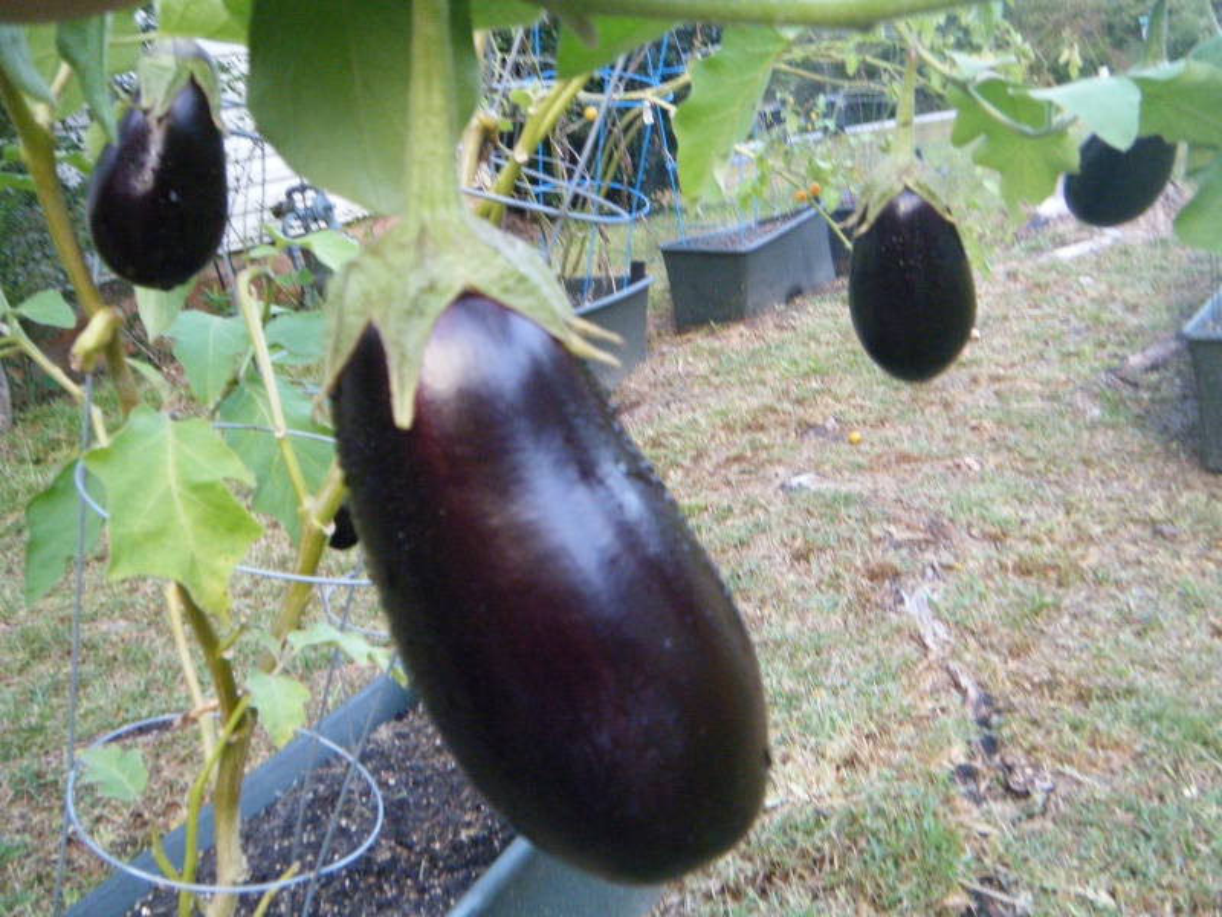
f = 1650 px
Determine whether the eggplant at (552,601) is narrower than 17 centimeters. Write 1 for yes and 0 for no.
Answer: 1
How long is the eggplant at (552,601) at its longest point? (in centimeters)
Answer: 20.0 centimeters.
Let me know the depth of the eggplant at (552,601). (in centimeters)
Answer: 52.3 centimeters.
